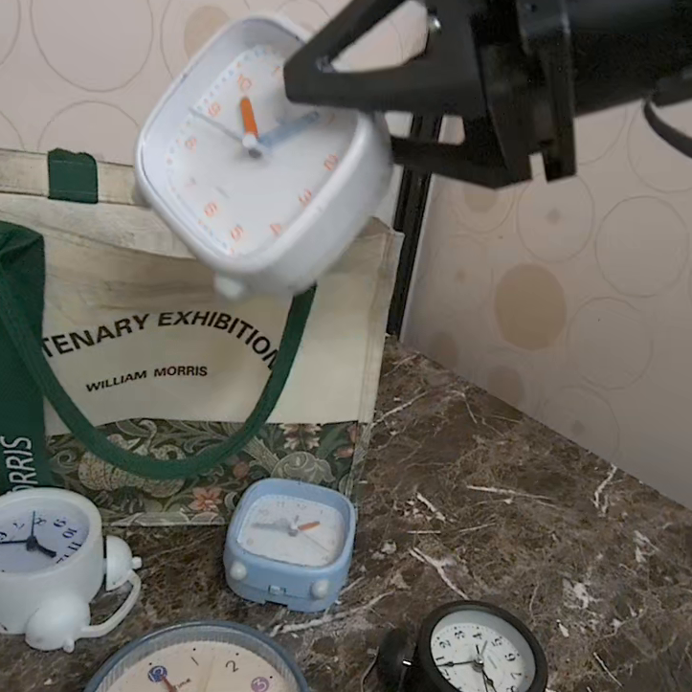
In reality, the pale grey-blue alarm clock near (x=290, y=540) is 3.6 inches wide.
From the viewpoint of this photo, the canvas bag near (x=79, y=372) is 16.2 inches away.
